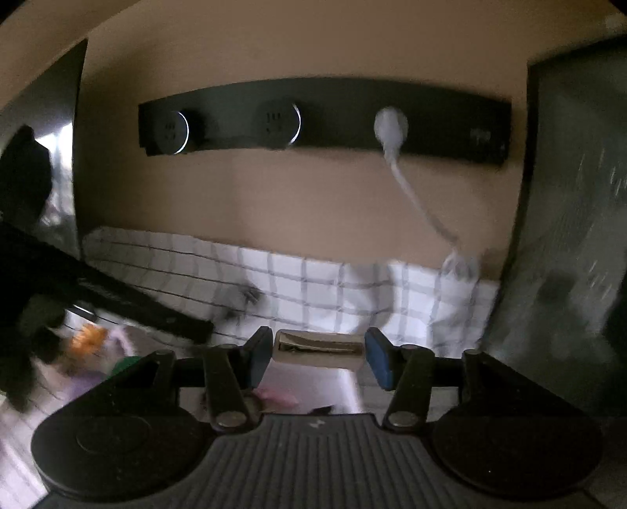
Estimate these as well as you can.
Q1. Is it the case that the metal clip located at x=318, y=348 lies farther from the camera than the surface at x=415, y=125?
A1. no

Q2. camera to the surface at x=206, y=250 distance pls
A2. about 40.1 cm

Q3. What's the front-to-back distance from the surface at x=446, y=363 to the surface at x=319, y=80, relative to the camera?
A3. about 18.6 cm

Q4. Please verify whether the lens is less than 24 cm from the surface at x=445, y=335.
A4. no

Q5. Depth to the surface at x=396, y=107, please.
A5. about 26.4 cm

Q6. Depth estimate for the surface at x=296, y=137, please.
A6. about 28.2 cm

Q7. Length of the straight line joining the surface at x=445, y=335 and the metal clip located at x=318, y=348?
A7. about 26.6 cm

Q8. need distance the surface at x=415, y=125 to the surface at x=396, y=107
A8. about 2.8 cm

